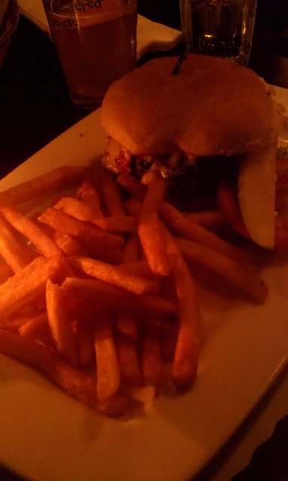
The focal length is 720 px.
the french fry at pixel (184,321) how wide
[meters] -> about 0.012 meters
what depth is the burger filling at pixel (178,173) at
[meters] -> about 0.471 meters
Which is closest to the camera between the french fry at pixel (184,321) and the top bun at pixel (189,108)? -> the french fry
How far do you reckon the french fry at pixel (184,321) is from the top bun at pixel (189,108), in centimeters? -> about 14.6 centimeters
